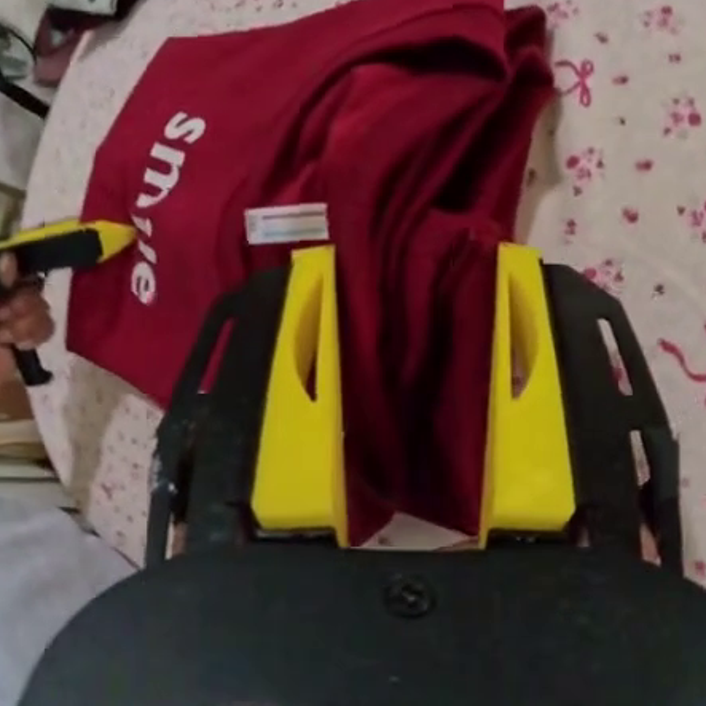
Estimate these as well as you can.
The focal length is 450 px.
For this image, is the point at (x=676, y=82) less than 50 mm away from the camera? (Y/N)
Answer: N.
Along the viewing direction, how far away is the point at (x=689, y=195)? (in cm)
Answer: Approximately 11.6 cm.
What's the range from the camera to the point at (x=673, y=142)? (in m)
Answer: Approximately 0.118 m.
